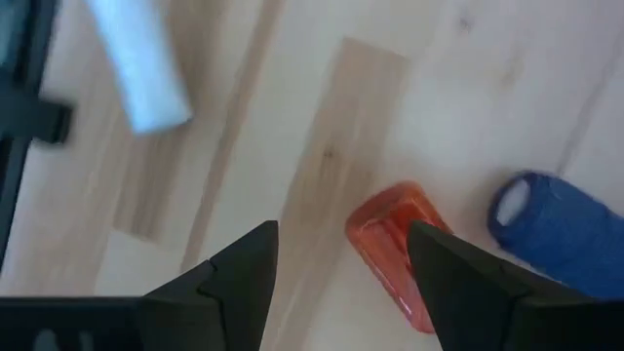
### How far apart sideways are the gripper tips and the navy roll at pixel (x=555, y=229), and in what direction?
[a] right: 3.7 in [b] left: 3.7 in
a

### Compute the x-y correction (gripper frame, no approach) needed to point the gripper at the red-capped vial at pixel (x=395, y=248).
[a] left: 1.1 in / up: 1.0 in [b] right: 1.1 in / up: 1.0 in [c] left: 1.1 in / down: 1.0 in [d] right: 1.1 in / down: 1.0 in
d

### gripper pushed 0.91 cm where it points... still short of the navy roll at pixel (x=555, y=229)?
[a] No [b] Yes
b

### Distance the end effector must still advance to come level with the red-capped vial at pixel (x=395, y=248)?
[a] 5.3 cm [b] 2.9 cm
b

